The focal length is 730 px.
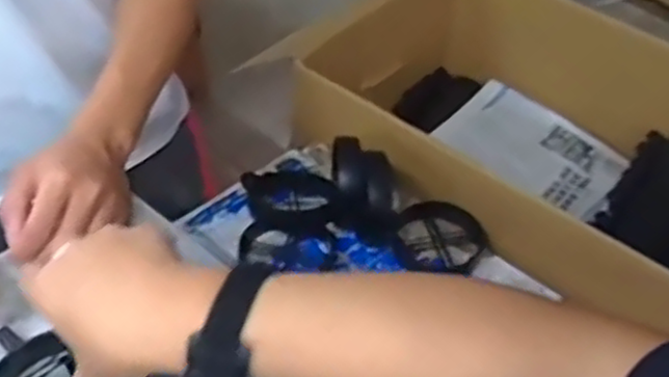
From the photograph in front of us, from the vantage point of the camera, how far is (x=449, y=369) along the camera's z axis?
14.44 inches

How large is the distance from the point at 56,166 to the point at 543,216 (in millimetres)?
473

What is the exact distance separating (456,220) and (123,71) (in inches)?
15.42

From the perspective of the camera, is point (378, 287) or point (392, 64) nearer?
point (378, 287)

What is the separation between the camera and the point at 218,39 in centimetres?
223.0

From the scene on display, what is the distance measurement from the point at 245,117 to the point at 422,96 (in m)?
0.49

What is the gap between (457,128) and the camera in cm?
114.3

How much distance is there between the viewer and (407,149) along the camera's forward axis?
822 mm

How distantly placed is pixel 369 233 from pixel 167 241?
0.40 metres

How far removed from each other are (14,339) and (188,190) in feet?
1.24

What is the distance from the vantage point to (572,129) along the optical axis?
1124mm

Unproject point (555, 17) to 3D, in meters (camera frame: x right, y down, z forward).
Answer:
(0.320, -0.248, 1.043)

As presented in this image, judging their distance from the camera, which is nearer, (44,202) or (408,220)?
(44,202)

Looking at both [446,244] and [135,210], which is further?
[446,244]

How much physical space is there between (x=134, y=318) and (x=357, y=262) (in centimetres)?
40.5

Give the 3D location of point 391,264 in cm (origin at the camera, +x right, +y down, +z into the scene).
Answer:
(6.2, 8.2, 78.2)

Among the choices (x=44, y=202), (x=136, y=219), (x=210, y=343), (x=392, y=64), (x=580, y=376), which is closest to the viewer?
(x=580, y=376)

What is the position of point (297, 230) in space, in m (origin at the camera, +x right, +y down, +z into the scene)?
(-0.041, 0.047, 0.820)

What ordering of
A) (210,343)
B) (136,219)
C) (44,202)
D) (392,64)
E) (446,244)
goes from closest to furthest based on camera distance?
(210,343) < (44,202) < (136,219) < (446,244) < (392,64)

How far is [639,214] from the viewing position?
105.2 cm

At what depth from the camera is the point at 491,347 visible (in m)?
0.36

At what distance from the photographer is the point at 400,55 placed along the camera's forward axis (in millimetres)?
1171

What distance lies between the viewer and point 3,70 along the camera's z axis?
0.66 meters
